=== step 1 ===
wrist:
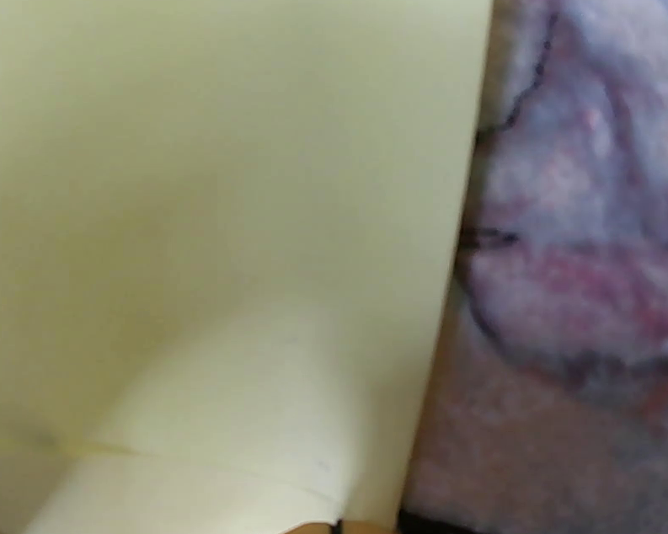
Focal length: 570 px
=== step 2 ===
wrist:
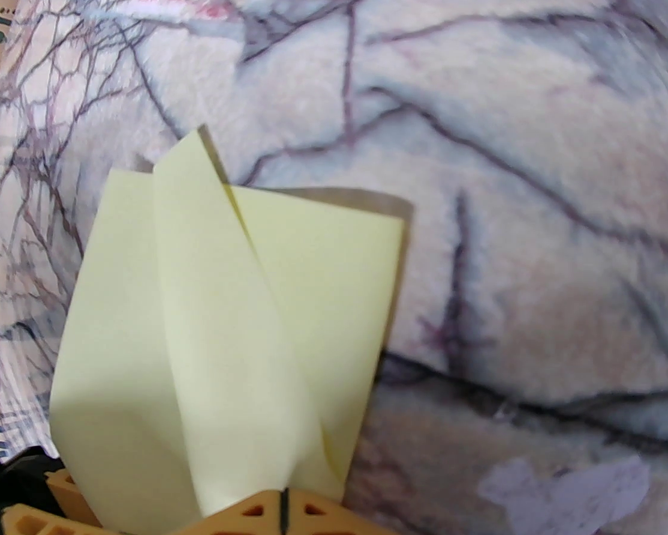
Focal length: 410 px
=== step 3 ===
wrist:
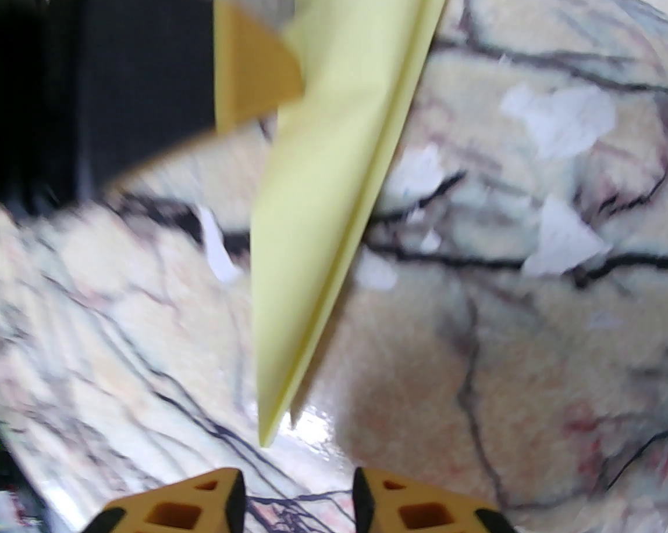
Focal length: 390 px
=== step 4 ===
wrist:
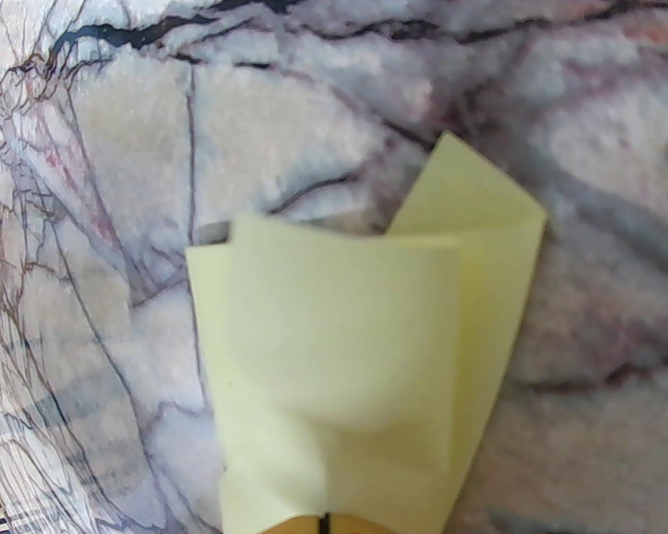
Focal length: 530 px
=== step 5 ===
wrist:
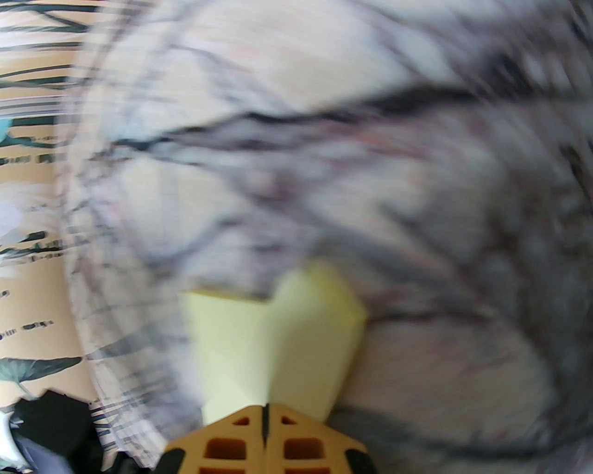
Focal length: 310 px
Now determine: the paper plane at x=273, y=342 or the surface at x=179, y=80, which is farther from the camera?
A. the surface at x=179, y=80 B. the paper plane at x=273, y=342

A

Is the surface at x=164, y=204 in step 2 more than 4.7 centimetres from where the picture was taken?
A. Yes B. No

A

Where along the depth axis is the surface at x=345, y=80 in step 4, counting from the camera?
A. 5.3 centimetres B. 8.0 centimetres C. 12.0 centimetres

B

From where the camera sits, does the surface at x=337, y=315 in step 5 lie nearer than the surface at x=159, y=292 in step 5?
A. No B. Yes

B

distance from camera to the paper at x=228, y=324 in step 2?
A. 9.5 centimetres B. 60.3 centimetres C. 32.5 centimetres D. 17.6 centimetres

A

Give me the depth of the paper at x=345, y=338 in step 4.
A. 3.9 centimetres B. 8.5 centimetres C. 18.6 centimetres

B

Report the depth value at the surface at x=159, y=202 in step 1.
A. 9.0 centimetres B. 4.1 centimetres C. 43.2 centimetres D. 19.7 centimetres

A

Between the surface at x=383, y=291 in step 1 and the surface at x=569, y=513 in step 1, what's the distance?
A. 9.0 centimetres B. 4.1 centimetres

B

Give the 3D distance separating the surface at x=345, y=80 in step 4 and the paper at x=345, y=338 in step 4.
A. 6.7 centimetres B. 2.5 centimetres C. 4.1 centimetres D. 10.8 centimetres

C

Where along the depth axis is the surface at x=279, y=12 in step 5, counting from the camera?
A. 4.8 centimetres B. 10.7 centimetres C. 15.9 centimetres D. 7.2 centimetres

D

